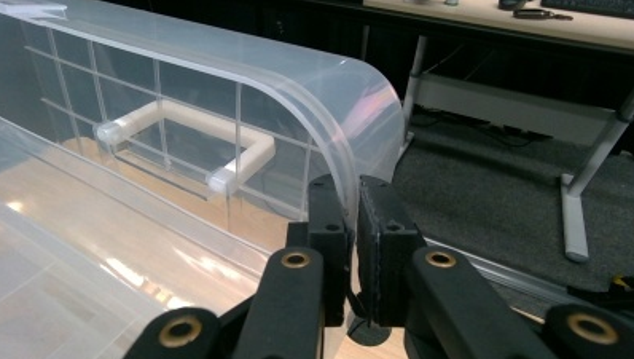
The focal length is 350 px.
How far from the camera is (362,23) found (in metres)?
0.939

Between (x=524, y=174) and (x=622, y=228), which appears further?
(x=524, y=174)

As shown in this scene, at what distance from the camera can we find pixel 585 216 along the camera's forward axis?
1395mm

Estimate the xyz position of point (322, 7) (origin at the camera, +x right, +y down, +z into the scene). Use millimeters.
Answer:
(16, -485, 970)

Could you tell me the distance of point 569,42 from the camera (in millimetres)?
776

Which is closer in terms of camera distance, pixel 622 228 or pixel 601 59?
pixel 601 59

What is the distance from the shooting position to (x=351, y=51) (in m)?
1.986

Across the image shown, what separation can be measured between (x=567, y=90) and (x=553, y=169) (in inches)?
14.41

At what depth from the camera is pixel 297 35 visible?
5.315 feet

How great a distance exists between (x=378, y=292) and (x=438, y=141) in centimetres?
181.5

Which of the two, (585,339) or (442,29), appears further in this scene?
(442,29)

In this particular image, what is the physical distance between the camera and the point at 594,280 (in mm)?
1170

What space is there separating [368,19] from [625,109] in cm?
98.4

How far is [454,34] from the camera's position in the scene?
0.852 m

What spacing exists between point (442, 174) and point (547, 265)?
54.8 cm

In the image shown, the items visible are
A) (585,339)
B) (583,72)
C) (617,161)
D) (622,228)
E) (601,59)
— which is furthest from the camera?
(617,161)

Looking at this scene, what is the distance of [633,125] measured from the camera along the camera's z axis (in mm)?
1567

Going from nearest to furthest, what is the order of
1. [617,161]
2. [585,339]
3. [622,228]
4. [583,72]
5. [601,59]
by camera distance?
[585,339] < [601,59] < [622,228] < [583,72] < [617,161]

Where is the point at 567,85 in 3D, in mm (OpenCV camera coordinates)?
(1111, -416, 1512)

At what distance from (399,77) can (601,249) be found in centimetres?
123.7

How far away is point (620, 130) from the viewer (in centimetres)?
123.4

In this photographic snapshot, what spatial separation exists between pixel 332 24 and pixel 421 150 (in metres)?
0.865

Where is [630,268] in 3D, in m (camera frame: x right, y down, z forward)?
(1.109, 0.316, 1.211)
